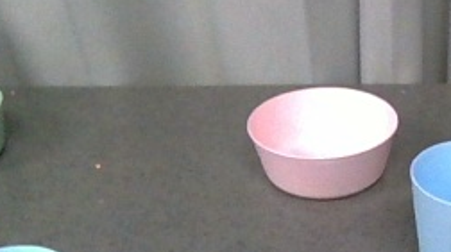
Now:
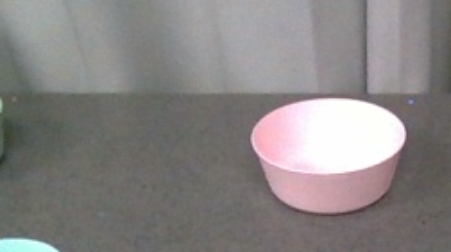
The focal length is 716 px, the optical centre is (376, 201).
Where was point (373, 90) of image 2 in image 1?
[366, 79]
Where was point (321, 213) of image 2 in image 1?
[315, 198]
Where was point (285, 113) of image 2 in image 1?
[280, 102]
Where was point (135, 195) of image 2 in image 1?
[134, 184]
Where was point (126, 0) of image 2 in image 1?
out of view
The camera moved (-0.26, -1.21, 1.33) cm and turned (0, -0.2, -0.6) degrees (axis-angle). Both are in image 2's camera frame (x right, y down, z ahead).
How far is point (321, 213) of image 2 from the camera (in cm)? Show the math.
Same point in image 1: (315, 198)
Lens distortion: small
Without the rotation = (315, 198) rotated by (0, 0.2, 0.6) degrees = (318, 197)
Shift in y = 197 - 213 = -16 px
Pixels from centre = 197 - 201 = -4 px
Depth = (focal length * move down - pixels from centre * move ahead) / shift = (716 * (-1.21) - (-4) * 1.33) / (-16) = (-866.36 - (-5.32)) / (-16) = -861.04 / (-16) = 53.8 cm
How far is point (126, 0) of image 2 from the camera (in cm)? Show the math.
Same point in image 1: out of view, so can't triangulate
Depth by eye ~ 69.4 cm
